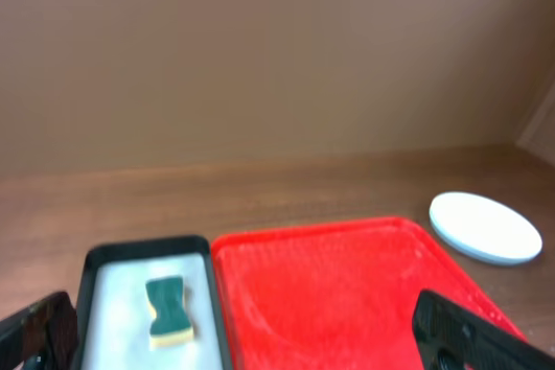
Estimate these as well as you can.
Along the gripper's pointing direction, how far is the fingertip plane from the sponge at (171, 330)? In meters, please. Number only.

0.234

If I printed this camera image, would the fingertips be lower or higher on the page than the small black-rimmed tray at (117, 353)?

higher

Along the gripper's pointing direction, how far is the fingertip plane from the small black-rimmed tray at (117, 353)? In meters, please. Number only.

0.218

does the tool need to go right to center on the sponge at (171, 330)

no

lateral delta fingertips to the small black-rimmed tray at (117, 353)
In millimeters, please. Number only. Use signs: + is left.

161

